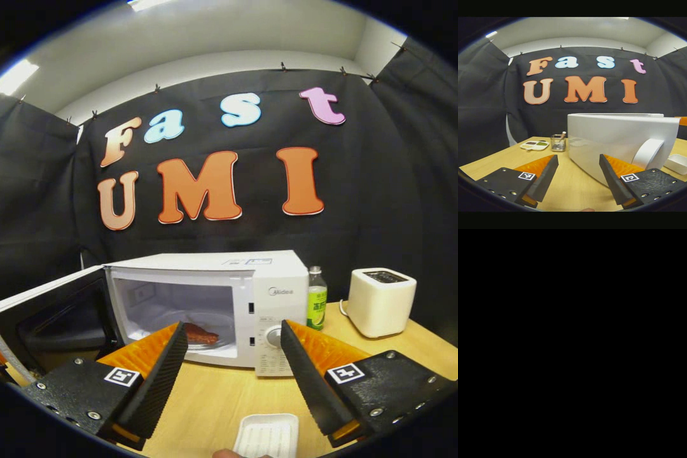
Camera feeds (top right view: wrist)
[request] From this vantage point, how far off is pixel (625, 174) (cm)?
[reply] 7.6 cm.
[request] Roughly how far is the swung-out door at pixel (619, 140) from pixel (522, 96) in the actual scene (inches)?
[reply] 42.8 in.
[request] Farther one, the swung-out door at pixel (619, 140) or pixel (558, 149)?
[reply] Pixel (558, 149).
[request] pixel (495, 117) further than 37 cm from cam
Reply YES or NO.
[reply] YES.
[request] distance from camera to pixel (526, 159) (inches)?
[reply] 16.9 in.
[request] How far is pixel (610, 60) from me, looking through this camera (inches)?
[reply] 36.8 in.
